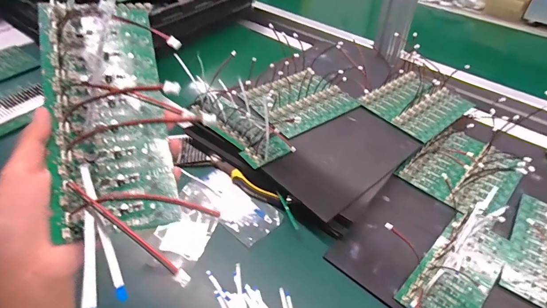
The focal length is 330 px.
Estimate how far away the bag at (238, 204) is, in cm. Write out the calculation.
Edges: (182, 169), (267, 234)
Physical span ≈ 17.6 cm
Span in pixels = √((267 - 182)² + (234 - 169)²) = 107 px
Depth = focal length · physical span / span in pixels = 330 · 17.6 / 107 = 54.3 cm
